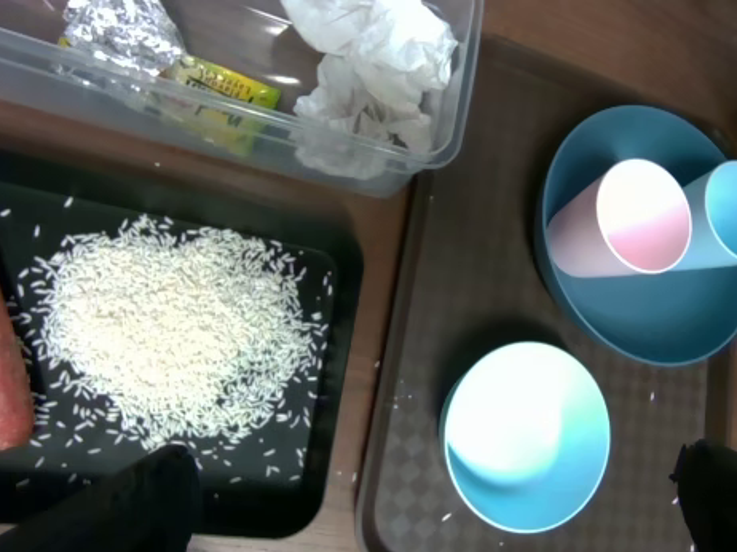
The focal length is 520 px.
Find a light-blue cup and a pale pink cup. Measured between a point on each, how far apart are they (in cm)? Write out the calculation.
Light-blue cup: pixel (734, 198), depth ≈ 39.4 cm
Pale pink cup: pixel (638, 246), depth ≈ 36.8 cm
Gap across the image ≈ 9.3 cm
Depth gap = 39.4 − 36.8 = 2.6 cm
Straight-line distance = √(gap across the image² + depth gap²) = √(9.3² + 2.6²) = 9.7 cm
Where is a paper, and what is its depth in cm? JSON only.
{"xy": [386, 40], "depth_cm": 32.4}
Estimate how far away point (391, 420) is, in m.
0.35
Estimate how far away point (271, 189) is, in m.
0.35
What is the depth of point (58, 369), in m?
0.29
